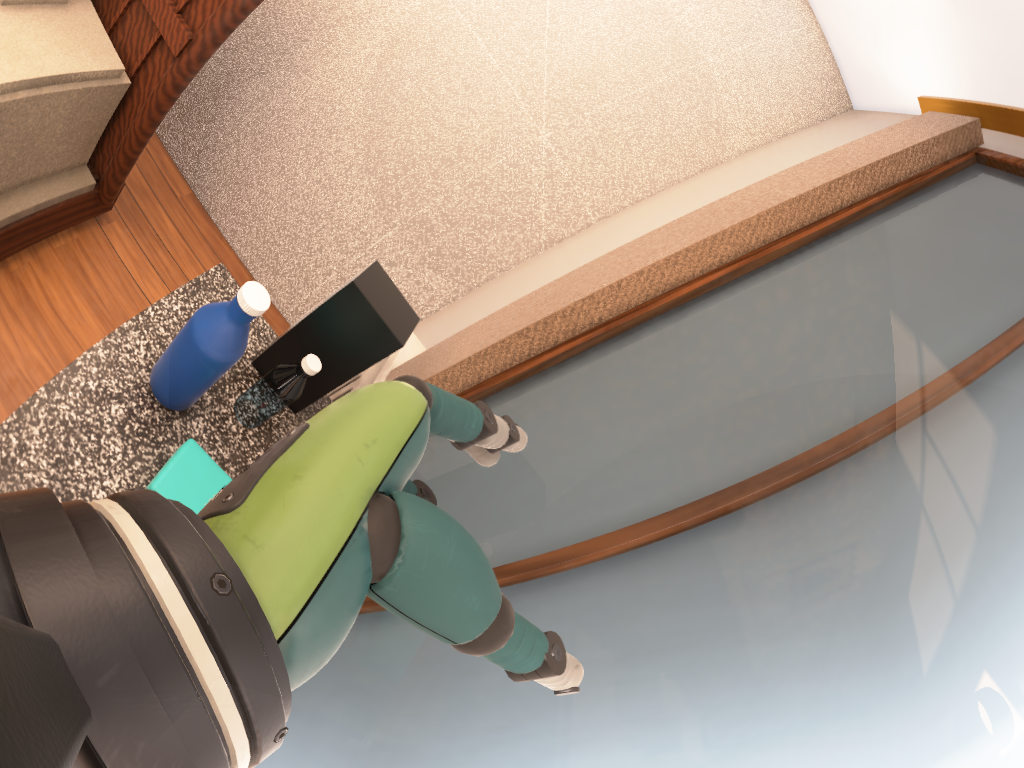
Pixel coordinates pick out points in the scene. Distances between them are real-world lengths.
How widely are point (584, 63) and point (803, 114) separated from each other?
98.7cm

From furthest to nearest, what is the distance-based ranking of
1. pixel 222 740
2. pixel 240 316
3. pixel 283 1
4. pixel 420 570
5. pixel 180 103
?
pixel 180 103 > pixel 283 1 > pixel 240 316 > pixel 420 570 > pixel 222 740

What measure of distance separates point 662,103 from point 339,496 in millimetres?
1878

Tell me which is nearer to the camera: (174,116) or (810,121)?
(810,121)

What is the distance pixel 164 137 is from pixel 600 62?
2.181 meters

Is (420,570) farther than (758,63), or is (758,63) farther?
(758,63)

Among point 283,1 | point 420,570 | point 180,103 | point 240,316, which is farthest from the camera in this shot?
point 180,103

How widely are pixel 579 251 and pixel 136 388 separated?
141.9cm

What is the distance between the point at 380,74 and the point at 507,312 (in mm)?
1281

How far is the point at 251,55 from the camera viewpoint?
1.336m

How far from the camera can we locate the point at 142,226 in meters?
1.360

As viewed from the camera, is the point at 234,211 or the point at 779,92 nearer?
the point at 779,92

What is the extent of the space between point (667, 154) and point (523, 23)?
0.792 m

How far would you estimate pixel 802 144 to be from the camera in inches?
48.63

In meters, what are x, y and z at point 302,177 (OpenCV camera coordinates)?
(-0.952, -0.938, 1.673)

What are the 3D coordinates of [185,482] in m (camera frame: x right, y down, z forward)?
(-0.525, 0.158, 0.552)

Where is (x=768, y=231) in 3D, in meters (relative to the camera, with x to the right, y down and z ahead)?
(0.519, -0.309, 0.741)

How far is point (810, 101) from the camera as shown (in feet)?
4.271

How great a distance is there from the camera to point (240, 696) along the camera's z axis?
4.4 cm

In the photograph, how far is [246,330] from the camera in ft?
1.905

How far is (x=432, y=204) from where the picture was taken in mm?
1733

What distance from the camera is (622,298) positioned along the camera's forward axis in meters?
0.852

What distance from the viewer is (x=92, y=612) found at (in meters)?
0.029
